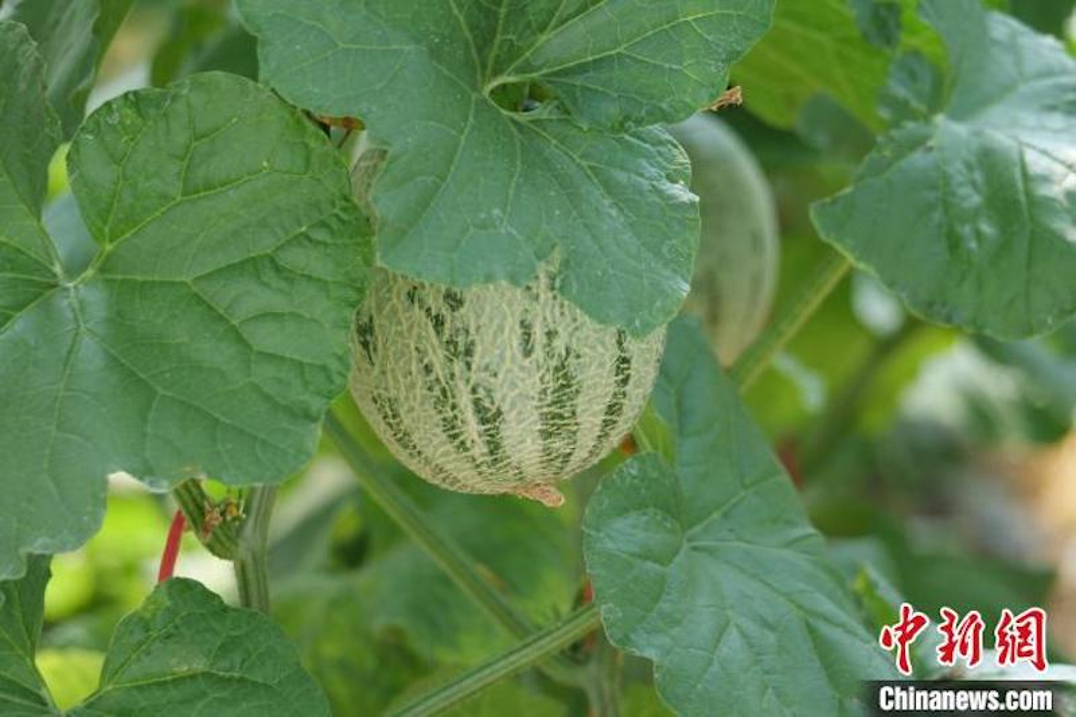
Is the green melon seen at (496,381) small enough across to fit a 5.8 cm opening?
No.
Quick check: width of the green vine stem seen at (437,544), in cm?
Looks like 1.1 cm.
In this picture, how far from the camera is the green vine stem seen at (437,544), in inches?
I'd say 43.8 in.
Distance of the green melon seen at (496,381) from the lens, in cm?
97.3 cm, roughly.
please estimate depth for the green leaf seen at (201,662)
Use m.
Approximately 0.984 m.
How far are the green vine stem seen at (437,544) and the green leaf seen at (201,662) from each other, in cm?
The distance is about 15.9 cm.
